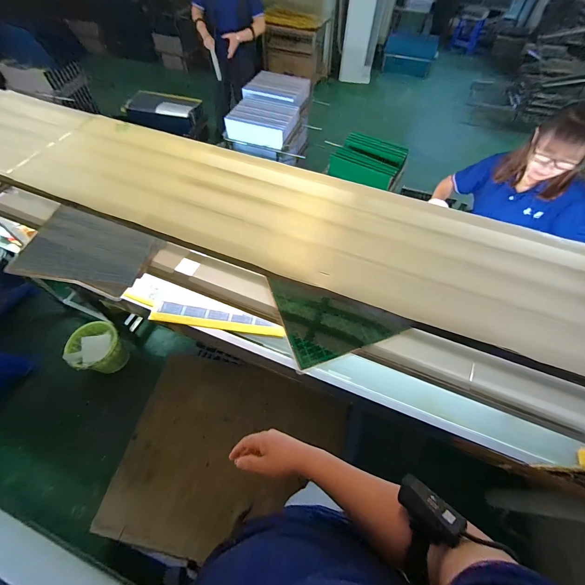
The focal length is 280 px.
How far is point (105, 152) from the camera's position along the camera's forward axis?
701mm

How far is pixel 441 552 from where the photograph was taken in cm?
31.8

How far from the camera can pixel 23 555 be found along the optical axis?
100.6 centimetres

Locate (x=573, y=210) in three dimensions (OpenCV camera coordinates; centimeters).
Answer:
(102.7, -29.8, 103.6)

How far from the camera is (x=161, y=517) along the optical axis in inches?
45.93

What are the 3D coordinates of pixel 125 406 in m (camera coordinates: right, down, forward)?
(-0.917, 0.626, 1.556)

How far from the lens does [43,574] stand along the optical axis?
3.184 ft

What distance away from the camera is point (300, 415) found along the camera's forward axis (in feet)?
4.170

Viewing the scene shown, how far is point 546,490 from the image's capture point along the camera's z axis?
1132 mm

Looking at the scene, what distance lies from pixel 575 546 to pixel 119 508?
1751 mm

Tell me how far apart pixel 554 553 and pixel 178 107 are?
3490 mm

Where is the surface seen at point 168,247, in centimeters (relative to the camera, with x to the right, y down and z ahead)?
(-34.6, -12.6, 78.8)

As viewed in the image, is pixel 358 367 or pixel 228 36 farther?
pixel 228 36

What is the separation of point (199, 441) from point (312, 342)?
102.8 cm

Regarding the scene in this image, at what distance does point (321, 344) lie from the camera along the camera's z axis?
656 millimetres

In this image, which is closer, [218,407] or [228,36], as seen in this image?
[218,407]

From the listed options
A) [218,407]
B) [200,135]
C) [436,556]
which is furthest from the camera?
[200,135]

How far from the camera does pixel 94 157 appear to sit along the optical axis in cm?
68.7

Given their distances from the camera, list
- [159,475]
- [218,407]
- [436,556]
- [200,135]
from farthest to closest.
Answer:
[200,135]
[218,407]
[159,475]
[436,556]

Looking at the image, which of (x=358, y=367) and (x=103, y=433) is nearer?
(x=358, y=367)

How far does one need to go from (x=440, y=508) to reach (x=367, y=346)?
1.153ft

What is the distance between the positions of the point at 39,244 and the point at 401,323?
96.5 cm

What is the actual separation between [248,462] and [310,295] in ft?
1.355
